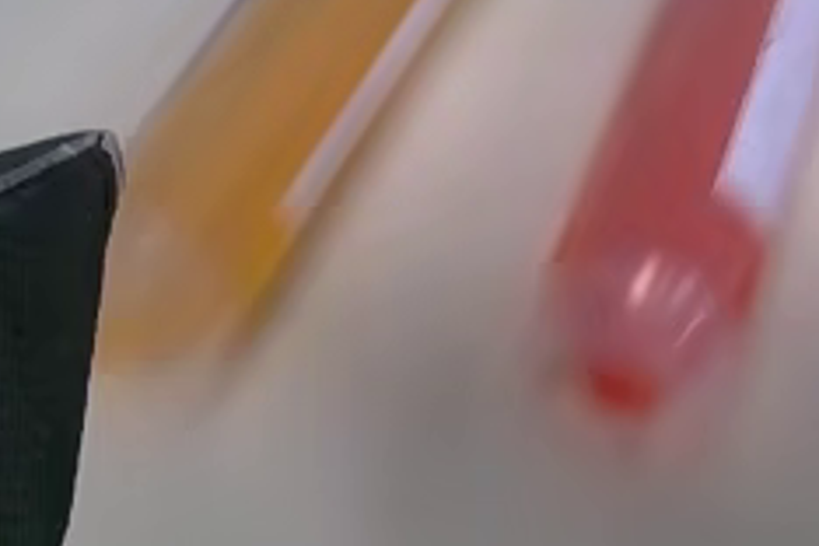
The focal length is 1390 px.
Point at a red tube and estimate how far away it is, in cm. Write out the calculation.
Pixel: (719, 99)
Edge pixels: (628, 83), (806, 147)
Size in pixels = sqrt((806 - 628)^2 + (147 - 83)^2) = 189 px
True size: about 2.7 cm
Depth = focal length * true size / size in pixels = 1390 * 2.7 / 189 = 19.9 cm
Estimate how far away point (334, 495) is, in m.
0.17
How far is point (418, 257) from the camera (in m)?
0.20
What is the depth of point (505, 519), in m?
0.17
